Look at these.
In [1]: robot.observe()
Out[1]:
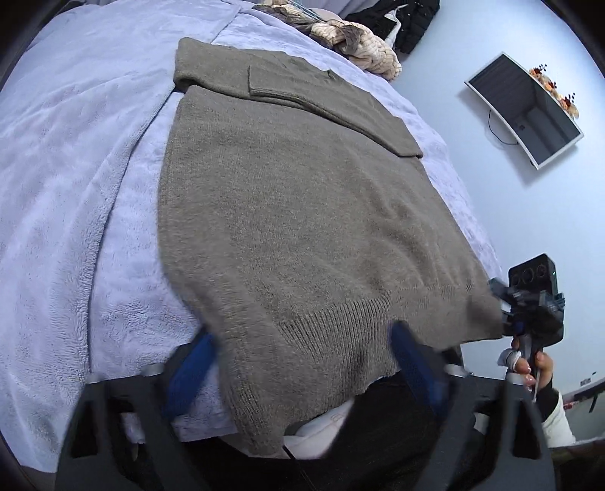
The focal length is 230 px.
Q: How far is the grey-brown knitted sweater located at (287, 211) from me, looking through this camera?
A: It's about 18.1 centimeters away.
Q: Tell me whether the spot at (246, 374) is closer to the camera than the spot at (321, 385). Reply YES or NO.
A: YES.
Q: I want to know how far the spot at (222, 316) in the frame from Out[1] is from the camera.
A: The depth is 11.1 centimeters.
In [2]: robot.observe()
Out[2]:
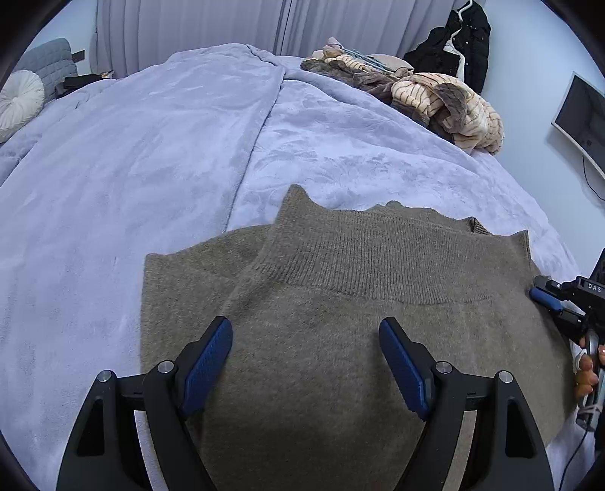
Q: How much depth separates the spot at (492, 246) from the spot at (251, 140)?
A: That's about 5.2 centimeters.
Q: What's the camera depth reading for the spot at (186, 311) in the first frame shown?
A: Somewhere near 11.3 centimeters.
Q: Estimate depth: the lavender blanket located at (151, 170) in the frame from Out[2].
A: 19.3 centimeters.
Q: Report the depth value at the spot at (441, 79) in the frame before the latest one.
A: Roughly 108.1 centimeters from the viewpoint.
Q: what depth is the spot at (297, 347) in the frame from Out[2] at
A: 11.6 centimeters from the camera.
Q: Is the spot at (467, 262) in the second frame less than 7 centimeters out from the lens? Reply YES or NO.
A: NO.
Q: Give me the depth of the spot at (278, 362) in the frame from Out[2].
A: It's roughly 10.9 centimeters from the lens.
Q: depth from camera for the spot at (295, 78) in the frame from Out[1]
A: Roughly 30.4 centimeters from the viewpoint.
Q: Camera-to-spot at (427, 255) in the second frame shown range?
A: Roughly 17.4 centimeters from the viewpoint.
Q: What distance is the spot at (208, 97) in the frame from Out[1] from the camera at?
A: I'd estimate 19.2 centimeters.
